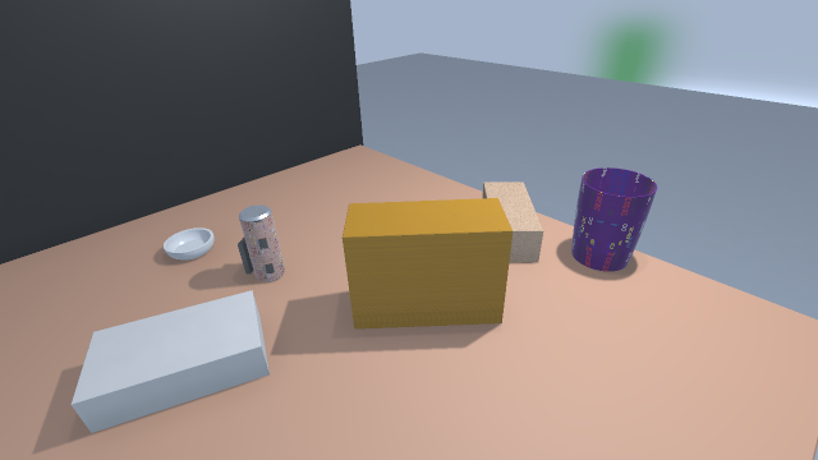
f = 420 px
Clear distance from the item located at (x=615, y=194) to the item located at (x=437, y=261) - 17.6 centimetres
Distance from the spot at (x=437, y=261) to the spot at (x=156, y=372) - 38.3 centimetres
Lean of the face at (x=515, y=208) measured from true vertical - 90 deg
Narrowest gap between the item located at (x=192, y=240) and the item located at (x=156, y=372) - 21.1 centimetres
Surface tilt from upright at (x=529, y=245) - 0 deg
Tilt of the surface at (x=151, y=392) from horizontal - 90 deg
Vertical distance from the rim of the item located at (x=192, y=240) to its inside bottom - 2.1 centimetres
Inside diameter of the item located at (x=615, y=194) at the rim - 11.4 centimetres
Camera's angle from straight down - 58 deg
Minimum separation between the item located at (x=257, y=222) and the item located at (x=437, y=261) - 15.0 centimetres
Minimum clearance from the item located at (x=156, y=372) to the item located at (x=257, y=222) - 8.8 centimetres
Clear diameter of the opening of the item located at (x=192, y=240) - 8.2 centimetres
